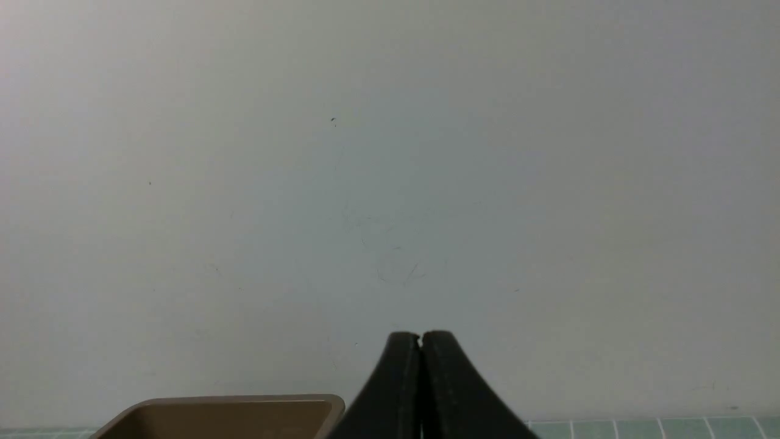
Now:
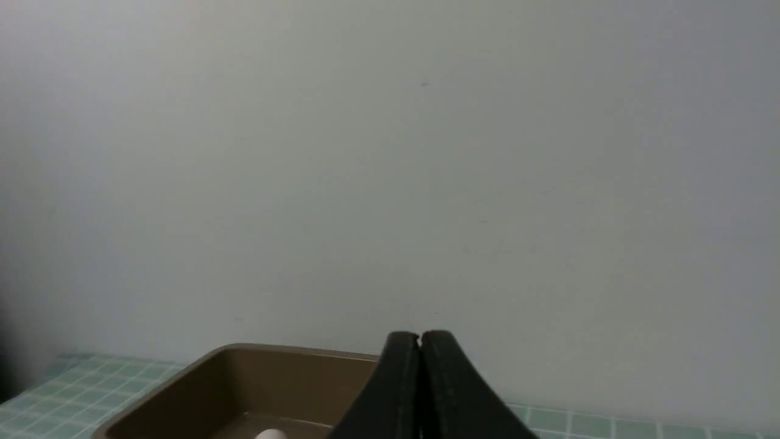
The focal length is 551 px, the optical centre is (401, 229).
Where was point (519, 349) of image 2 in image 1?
hidden
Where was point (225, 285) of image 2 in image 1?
[139, 336]
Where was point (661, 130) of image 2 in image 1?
[550, 152]
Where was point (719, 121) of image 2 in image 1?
[600, 141]
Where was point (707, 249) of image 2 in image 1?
[603, 259]
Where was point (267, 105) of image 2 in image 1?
[170, 149]
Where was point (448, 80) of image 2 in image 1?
[350, 115]
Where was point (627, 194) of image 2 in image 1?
[527, 213]
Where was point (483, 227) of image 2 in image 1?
[397, 255]
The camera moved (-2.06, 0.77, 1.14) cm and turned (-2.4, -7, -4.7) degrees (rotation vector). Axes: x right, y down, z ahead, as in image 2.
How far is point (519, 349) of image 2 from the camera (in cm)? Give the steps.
Same point in image 1: hidden, so can't triangulate
Depth ≈ 67.1 cm
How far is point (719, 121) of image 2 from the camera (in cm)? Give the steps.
Same point in image 1: (600, 141)
Lens distortion: small
Corrected for the turn = (600, 141) rotated by (2.4, 7, 4.7) degrees = (690, 132)
Disparity in x = 690 − 719 = -29 px
Pixels from centre = 690 − 401 = 289 px
Depth = (focal length × move right − pixels from centre × move ahead) / disparity = (551 × (-2.06) − 289 × 1.14) / (-29) = (-1135.06 − 329.46) / (-29) = -1464.52 / (-29) = 50.5 cm
